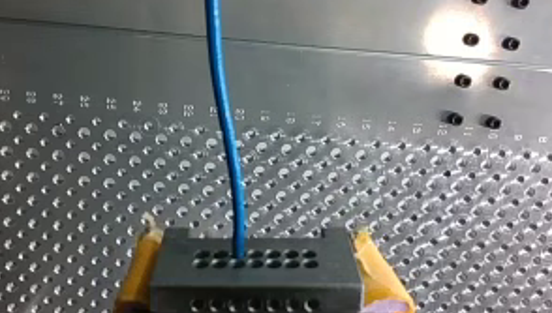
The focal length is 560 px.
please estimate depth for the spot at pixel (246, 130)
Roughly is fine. 44 centimetres.
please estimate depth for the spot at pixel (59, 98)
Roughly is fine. 43 centimetres.
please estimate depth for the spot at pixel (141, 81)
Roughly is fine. 43 centimetres.
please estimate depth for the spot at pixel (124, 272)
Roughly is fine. 47 centimetres.
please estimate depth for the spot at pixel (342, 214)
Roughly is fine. 47 centimetres.
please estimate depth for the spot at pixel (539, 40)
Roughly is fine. 44 centimetres.
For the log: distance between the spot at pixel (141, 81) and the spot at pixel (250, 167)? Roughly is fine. 11 centimetres.
